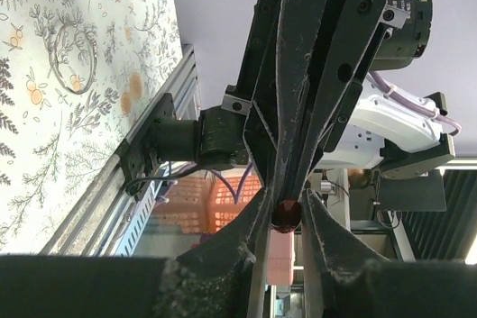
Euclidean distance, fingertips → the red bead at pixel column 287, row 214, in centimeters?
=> 1.0 cm
